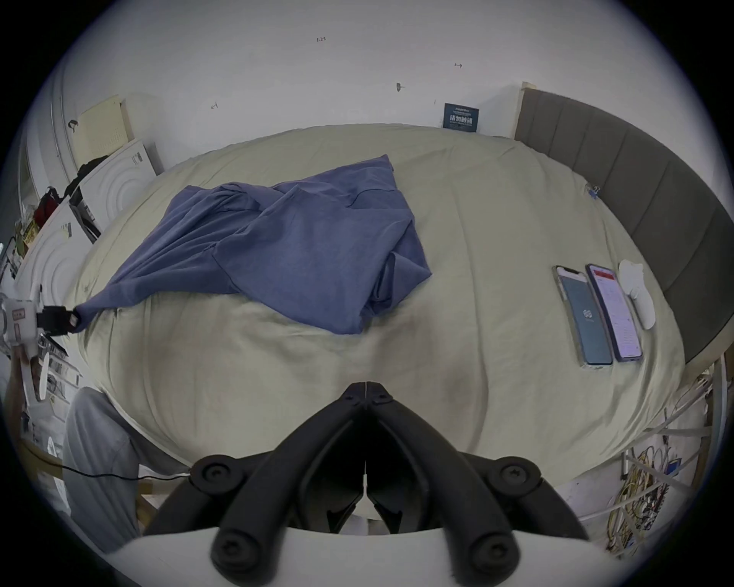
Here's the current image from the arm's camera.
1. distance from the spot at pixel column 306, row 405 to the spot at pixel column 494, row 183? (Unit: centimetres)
about 47.6 centimetres
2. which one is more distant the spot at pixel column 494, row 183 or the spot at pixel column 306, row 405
the spot at pixel column 494, row 183
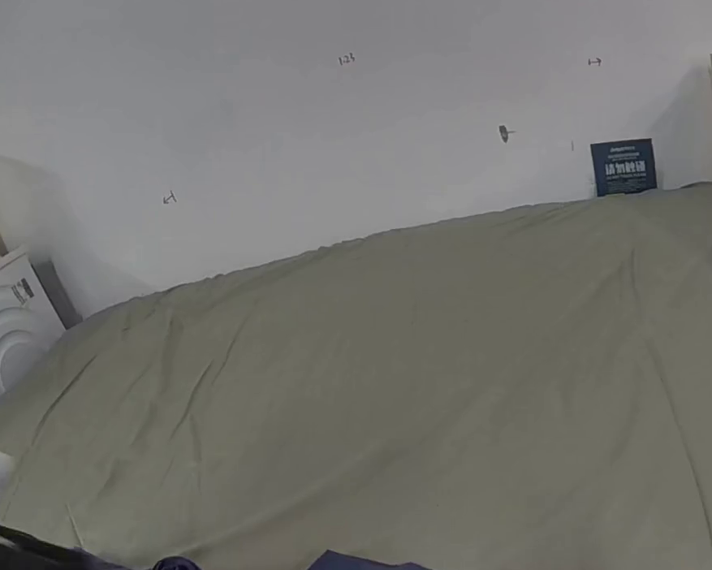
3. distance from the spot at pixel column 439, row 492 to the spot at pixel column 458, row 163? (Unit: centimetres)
about 99.1 centimetres
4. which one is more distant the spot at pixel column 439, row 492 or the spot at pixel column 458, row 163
the spot at pixel column 458, row 163
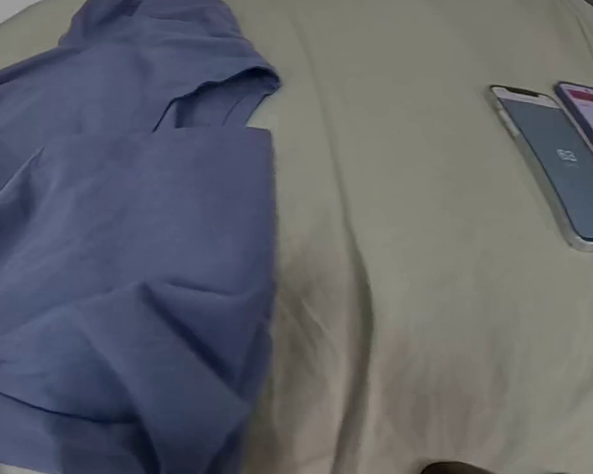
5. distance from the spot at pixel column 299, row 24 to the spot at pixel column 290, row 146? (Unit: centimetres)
about 18.4 centimetres
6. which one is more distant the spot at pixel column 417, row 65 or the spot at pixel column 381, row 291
the spot at pixel column 417, row 65
